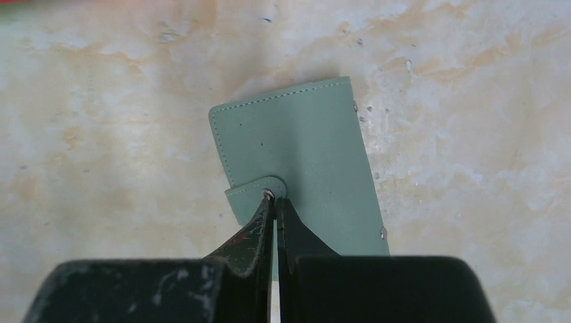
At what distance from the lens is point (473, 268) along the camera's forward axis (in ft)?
0.611

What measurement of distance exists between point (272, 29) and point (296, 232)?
11.8 centimetres

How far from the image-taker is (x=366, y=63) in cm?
16.4

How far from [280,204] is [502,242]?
15.2 centimetres

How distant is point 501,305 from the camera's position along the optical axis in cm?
19.1

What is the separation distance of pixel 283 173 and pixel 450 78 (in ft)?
0.358

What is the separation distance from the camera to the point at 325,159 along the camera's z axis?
150mm

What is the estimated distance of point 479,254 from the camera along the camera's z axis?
0.184m

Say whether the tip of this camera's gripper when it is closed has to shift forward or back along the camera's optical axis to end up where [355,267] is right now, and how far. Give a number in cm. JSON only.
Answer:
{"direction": "back", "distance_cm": 11.6}

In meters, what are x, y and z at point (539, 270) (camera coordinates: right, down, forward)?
(0.163, 0.069, 0.185)

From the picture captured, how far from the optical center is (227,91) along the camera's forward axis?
0.170m

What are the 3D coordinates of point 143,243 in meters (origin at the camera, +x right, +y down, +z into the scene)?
(-0.095, 0.053, 0.192)

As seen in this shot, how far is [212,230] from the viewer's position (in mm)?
188

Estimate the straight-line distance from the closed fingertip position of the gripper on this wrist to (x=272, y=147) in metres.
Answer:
0.029

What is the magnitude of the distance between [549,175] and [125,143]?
0.258 meters

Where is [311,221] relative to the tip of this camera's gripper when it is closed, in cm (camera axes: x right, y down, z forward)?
(1.8, 1.0, 0.6)

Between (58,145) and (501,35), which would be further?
(58,145)

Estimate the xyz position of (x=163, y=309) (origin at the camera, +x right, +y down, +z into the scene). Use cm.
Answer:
(-1.3, 1.5, 3.0)

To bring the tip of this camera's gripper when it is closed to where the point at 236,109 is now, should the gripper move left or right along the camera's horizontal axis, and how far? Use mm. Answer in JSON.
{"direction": "left", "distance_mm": 22}

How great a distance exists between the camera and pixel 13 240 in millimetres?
195

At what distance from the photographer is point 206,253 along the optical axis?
0.628 ft

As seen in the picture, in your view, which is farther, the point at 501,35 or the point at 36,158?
the point at 36,158

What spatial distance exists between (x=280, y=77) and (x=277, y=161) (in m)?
0.052

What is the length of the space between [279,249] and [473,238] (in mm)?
156

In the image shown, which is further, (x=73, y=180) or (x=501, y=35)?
(x=73, y=180)
